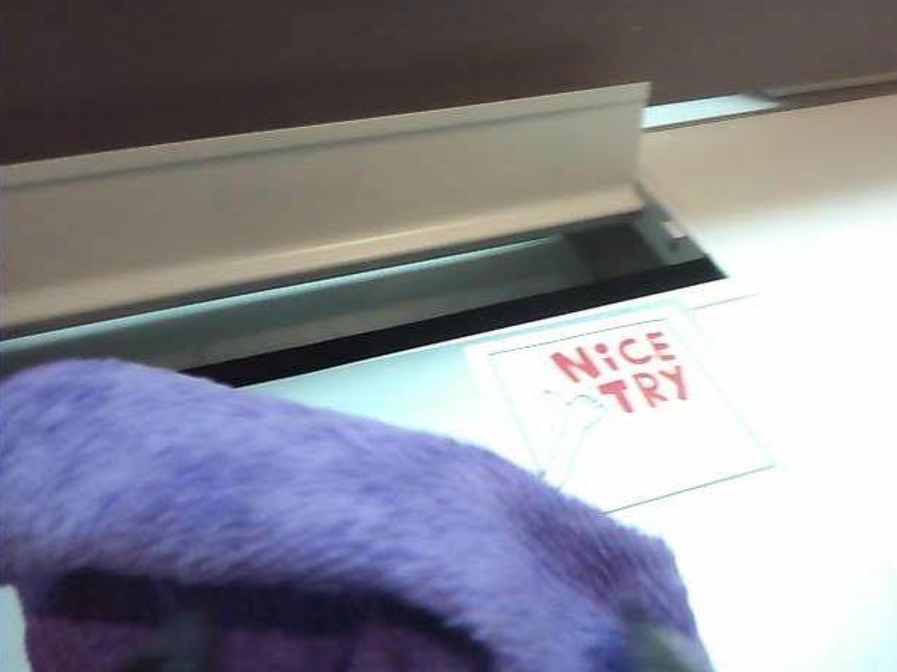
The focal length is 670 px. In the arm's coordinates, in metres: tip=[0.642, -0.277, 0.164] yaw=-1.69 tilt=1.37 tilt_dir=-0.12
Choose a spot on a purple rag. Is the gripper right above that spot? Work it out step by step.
Purple rag: pixel (374, 563)
Going straight down, the gripper lands at: (416, 636)
Error right in the image: about -0.006 m
Error up in the image: about 0.009 m
Image right, in the arm's axes = (cos(yaw), sin(yaw)) = (cos(-1.69), sin(-1.69)) = (-0.119, -0.993)
Image up, in the arm's axes = (-sin(yaw), cos(yaw)) = (0.993, -0.119)
Move = error right * image right + error up * image up = -0.006 * (-0.119, -0.993) + 0.009 * (0.993, -0.119) = (0.010, 0.005) m
New position = tip + move = (0.642, -0.277) + (0.010, 0.005) = (0.652, -0.272) m
Distance to move = sqrt(0.010^2 + 0.005^2) = 0.011 m
Lined up (within 0.02 m)? 0.011 < 0.02, so yes
